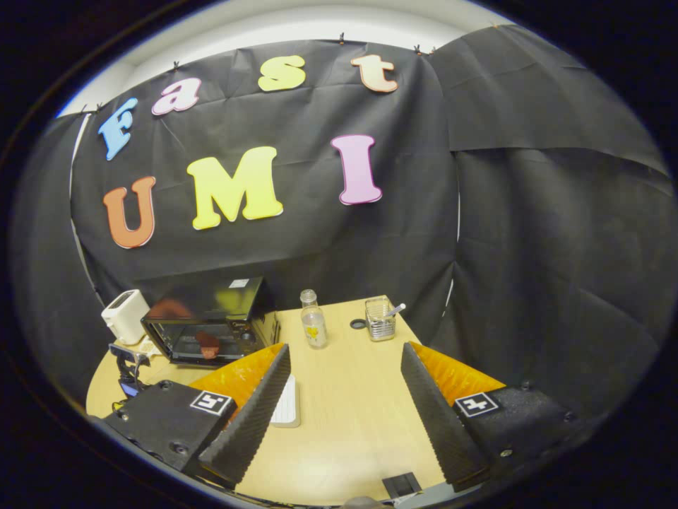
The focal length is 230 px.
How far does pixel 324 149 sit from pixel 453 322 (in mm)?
1018

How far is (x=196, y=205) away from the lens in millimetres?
690

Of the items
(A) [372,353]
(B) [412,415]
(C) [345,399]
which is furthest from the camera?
(A) [372,353]

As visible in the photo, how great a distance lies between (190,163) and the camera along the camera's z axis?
0.648 meters

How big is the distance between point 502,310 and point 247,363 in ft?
2.868

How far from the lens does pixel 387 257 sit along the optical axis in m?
0.857

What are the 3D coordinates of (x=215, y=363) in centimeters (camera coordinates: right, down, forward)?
(-32.9, 32.2, 45.8)

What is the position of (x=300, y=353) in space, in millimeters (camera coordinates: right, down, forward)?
(-103, 298, 536)

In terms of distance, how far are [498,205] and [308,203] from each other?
0.678 metres

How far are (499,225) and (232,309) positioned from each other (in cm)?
86.5

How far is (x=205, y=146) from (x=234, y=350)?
802 millimetres

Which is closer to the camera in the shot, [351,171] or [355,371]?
[355,371]

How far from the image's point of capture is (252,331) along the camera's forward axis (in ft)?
1.405

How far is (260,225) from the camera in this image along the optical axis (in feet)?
2.493

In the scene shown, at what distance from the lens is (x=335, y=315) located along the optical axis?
0.706 m

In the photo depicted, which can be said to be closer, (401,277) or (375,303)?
(375,303)

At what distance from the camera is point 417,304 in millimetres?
944

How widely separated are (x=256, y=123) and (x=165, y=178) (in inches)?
16.35

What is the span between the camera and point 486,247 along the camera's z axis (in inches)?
28.10

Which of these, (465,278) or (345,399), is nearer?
(345,399)

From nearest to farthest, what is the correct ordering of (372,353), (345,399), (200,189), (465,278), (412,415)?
(412,415) < (345,399) < (372,353) < (200,189) < (465,278)

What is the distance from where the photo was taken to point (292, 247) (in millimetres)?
794

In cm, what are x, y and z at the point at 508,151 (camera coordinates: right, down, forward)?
(56.2, -39.8, 51.2)
